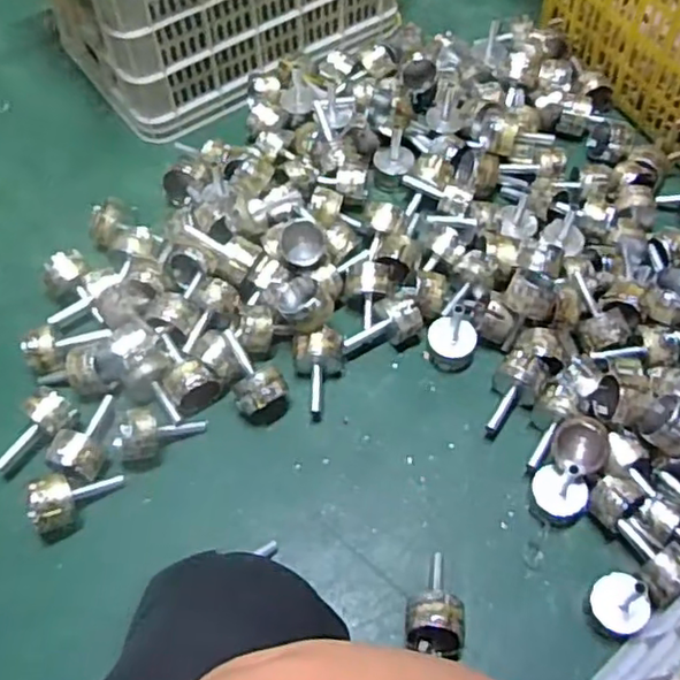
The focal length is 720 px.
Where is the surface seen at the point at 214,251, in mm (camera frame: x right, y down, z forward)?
(-173, -123, 1008)

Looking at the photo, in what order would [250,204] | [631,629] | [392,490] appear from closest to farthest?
[631,629], [392,490], [250,204]

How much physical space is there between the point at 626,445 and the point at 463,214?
417mm

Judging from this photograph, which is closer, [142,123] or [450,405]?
[450,405]

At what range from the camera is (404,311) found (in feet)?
3.165

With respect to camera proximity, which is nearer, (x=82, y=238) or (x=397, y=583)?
(x=397, y=583)

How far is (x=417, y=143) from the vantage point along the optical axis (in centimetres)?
117.0

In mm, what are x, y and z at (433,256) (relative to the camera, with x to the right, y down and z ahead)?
(138, -123, 1052)

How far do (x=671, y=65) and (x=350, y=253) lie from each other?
59.6cm

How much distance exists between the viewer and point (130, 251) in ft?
3.411

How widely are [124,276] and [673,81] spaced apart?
2.943ft

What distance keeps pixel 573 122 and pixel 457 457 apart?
65.3cm

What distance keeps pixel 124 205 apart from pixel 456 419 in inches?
24.02

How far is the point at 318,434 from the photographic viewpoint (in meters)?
0.936

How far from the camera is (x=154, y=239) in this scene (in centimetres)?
104.9

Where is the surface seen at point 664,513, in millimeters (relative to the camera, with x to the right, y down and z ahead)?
(372, 199, 805)

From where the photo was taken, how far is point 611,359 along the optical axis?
930mm

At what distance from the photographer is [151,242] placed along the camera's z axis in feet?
3.446

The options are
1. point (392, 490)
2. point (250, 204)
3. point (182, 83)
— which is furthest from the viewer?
point (182, 83)

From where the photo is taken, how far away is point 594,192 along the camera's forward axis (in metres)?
1.104

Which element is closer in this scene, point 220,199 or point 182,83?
point 220,199

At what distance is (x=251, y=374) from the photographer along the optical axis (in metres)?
0.912

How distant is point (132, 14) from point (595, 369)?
812 millimetres
